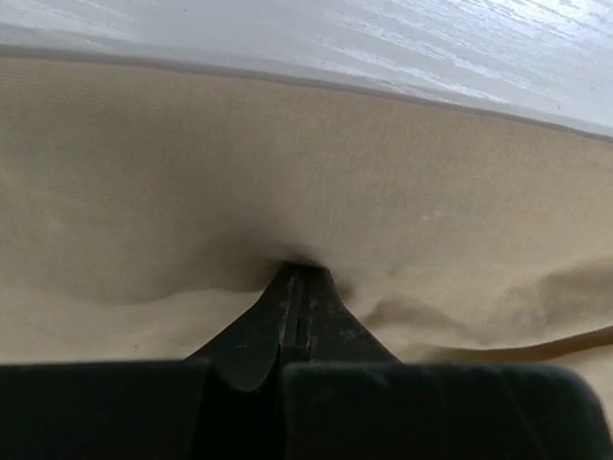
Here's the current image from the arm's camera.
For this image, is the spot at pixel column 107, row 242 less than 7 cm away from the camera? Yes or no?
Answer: no
